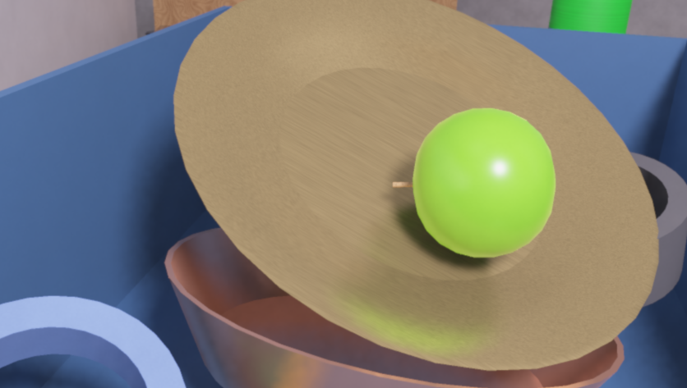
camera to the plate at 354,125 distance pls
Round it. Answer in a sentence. That's 38 centimetres.
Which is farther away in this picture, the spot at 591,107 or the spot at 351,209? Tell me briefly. Probably the spot at 591,107.
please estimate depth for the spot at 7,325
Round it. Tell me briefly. Somewhere near 27 centimetres.
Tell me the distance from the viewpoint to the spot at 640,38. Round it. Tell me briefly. 57 centimetres, roughly.
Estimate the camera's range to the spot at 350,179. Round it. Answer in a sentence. It's 36 centimetres away.
